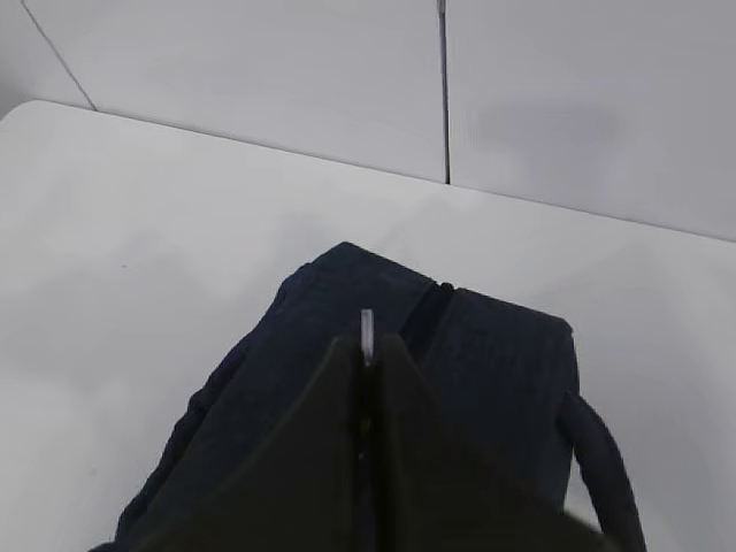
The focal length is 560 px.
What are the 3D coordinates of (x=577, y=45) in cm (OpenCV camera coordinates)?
(11.9, -12.0, 32.6)

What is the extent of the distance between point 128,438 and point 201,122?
30.5cm

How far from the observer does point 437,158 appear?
1.509ft

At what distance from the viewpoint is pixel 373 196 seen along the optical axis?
19.49 inches

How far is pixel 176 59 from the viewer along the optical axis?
49.0cm

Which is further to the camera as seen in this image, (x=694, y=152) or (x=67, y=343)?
(x=67, y=343)

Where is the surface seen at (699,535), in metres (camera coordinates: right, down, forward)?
(0.181, 0.155, 0.312)

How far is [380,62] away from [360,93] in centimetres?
3.9

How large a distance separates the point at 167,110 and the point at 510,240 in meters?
0.36

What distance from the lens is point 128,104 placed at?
1.926ft

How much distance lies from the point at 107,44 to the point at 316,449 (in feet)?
1.76

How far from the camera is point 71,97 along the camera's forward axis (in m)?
0.62

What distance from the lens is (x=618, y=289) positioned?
15.96 inches

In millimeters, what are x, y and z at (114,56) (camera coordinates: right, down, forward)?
(-236, -182, 524)

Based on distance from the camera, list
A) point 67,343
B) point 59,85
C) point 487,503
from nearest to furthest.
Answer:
point 487,503 < point 67,343 < point 59,85

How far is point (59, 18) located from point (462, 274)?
424mm

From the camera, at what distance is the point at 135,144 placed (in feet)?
1.95

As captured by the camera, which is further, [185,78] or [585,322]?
[185,78]

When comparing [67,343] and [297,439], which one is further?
[67,343]

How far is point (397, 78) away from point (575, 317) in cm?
21.1

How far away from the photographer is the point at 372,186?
501mm

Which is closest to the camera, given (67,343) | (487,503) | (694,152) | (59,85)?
(487,503)

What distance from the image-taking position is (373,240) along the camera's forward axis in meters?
0.47
